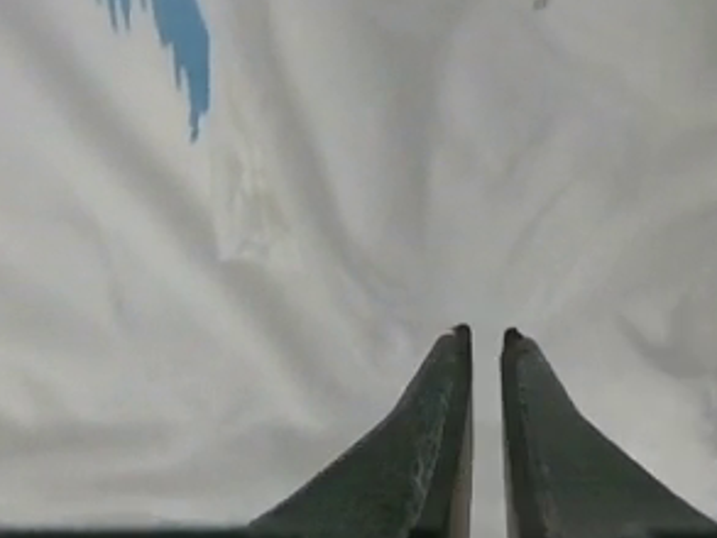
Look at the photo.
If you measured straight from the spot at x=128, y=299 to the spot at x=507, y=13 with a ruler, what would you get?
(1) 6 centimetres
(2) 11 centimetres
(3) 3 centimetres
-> 2
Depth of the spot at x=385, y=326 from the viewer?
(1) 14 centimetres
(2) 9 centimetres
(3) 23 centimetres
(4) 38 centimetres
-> 3
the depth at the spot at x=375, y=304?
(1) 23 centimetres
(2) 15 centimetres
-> 1
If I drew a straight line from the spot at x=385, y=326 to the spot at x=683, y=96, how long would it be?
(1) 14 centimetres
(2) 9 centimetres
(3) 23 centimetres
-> 2
